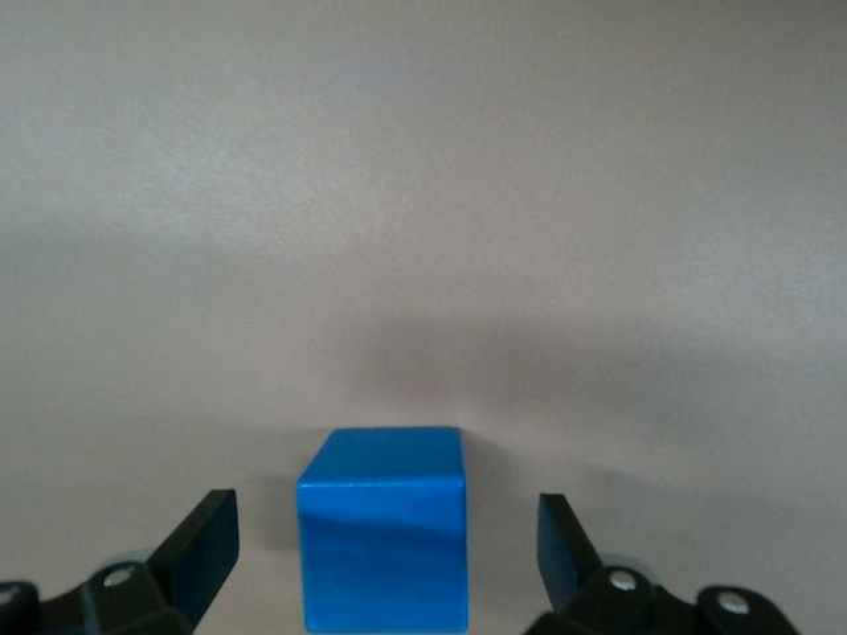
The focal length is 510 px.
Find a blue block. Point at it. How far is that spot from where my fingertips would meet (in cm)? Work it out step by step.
Where the fingertips would meet: pixel (393, 505), depth ≈ 16.4 cm
Blue block: pixel (380, 492), depth ≈ 14.5 cm
Ahead = object depth − fingertip depth = 14.5 − 16.4 = -1.9 cm
Right of the fingertips ≈ -0.2 cm
Down from the fingertips ≈ -1.1 cm
Distance = √(ahead² + right² + down²) = √((-1.9)² + (-0.2)² + (-1.1)²) = 2.2 cm
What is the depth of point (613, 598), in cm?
9.9
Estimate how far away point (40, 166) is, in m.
0.18
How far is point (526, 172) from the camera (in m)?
0.18
